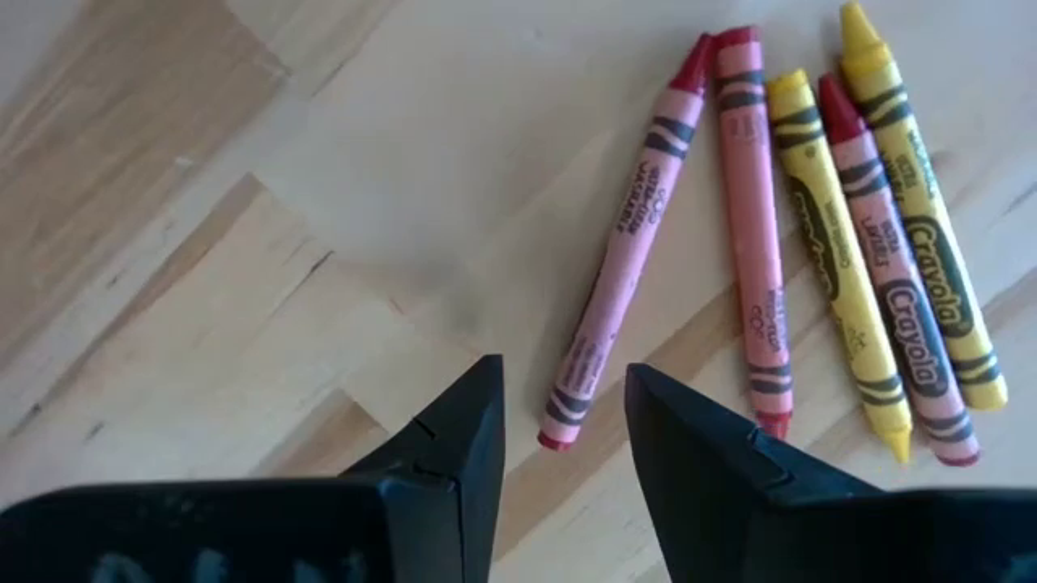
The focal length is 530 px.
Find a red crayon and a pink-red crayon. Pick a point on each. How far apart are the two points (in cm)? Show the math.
Red crayon: at (739, 49), depth ≈ 10.0 cm
Pink-red crayon: at (678, 107), depth ≈ 10.3 cm
Offset in the image plane ≈ 1.5 cm
Depth offset = 10.3 - 10.0 = 0.3 cm
Total distance = sqrt(offset in the image plane^2 + depth offset^2) = sqrt(1.5^2 + 0.3^2) = 1.5 cm
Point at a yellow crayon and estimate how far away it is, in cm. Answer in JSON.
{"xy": [869, 65], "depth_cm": 10.1}
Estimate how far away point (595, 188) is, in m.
0.112
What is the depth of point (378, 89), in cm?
10.8
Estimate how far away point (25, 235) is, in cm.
11.4
